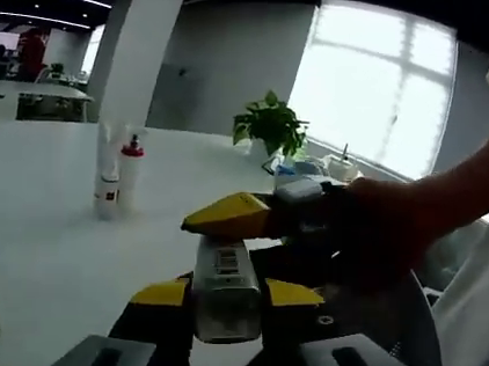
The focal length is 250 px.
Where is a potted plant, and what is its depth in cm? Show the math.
Location: (270, 123)
Edge pixels: (251, 148), (291, 109)
Span in the image = sqrt((291 - 251)^2 + (148 - 109)^2) = 56 px
Real span: about 29.6 cm
Distance = focal length * real span / span in the image = 250 * 29.6 / 56 = 132.1 cm
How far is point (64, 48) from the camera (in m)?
4.63
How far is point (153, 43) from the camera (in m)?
2.68
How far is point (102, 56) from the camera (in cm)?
254.8
